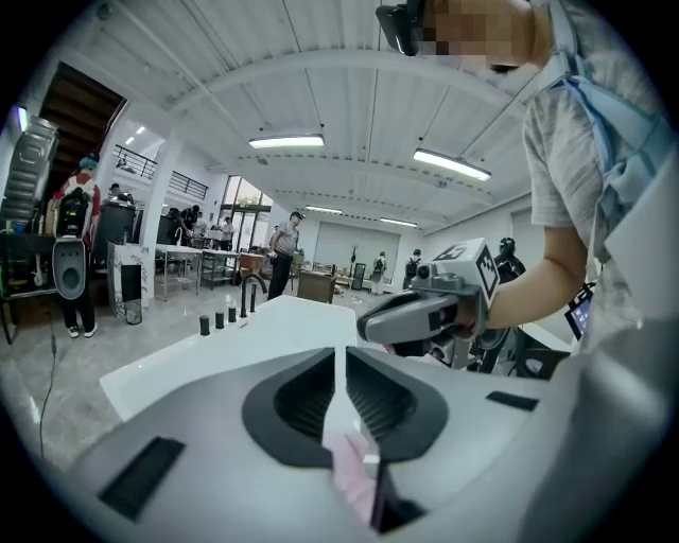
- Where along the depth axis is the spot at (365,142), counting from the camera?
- Around 2172 millimeters.
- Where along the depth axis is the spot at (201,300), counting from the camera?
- Around 2166 millimeters.
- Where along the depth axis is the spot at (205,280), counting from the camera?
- Around 2824 millimeters.
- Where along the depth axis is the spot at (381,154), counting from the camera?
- Around 2389 millimeters.
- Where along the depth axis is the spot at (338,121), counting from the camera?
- Around 1789 millimeters.
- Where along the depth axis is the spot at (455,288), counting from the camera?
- Around 163 millimeters.
